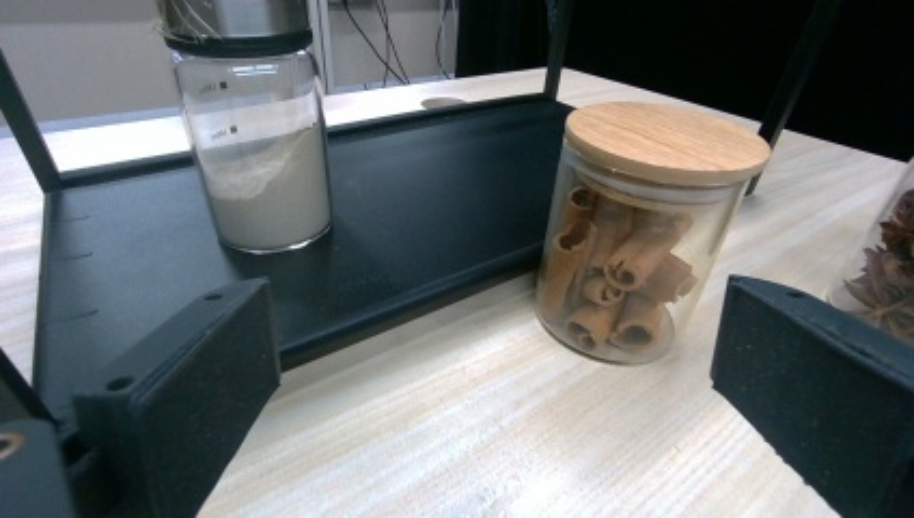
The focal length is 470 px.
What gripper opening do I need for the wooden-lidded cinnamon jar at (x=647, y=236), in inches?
About 2.8 in.
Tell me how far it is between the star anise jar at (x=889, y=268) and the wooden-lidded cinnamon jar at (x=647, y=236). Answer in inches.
About 5.6 in.
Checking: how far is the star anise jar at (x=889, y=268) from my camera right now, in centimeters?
About 22.5 cm.
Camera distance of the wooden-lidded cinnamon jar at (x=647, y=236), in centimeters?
About 18.2 cm.
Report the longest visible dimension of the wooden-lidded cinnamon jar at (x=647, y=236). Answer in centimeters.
About 12.1 cm.
